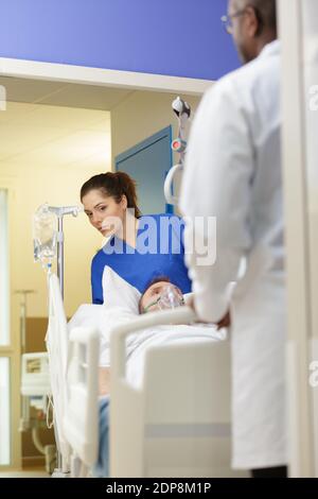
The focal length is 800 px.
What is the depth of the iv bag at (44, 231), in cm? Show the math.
Endpoints: (44, 205), (44, 263)
Real size ≈ 24.3 cm
Size in the image = 263 − 205 = 58 px
Depth = focal length × real size ÷ size in the image = 800 × 24.3 ÷ 58 = 335.2 cm
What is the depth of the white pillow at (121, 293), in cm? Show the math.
Endpoints: (105, 266), (138, 315)
Real size ≈ 22.0 cm
Size in the image = √((138 − 105)² + (315 − 266)²) = 59 px
Depth = focal length × real size ÷ size in the image = 800 × 22.0 ÷ 59 = 298.3 cm
